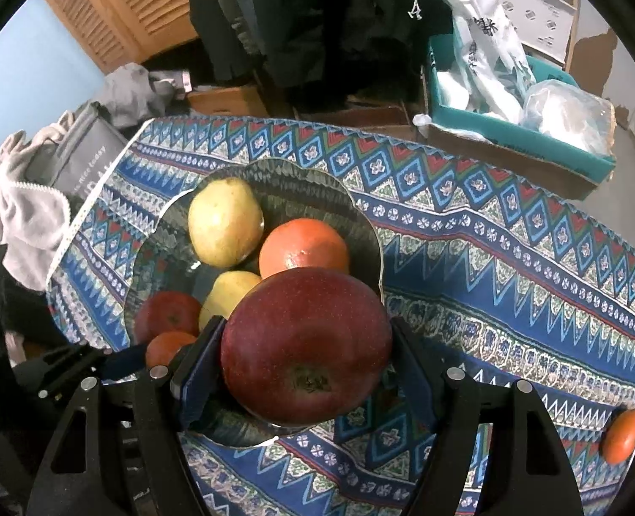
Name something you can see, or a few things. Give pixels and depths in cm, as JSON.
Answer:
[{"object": "big red apple", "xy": [304, 340], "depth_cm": 8.3}]

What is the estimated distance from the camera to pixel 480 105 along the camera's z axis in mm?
307

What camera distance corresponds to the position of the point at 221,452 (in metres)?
0.17

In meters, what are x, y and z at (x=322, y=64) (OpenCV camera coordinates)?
(0.014, -0.355, 0.383)

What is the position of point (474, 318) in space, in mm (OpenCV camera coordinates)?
(112, 43, 158)

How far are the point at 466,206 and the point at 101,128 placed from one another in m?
0.68

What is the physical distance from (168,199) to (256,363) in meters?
0.31

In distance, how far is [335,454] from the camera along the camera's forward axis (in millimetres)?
154

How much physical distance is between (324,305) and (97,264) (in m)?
0.40

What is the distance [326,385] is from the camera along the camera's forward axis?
0.273 feet

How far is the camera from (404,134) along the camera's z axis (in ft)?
1.69

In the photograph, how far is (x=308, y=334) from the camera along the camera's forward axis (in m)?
0.08

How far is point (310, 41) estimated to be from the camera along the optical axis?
0.33m

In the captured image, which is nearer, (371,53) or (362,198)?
(362,198)

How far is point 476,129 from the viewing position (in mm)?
277

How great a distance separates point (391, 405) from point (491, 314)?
0.10m

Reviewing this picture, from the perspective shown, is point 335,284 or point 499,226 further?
point 499,226

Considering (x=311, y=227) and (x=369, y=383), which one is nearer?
(x=369, y=383)
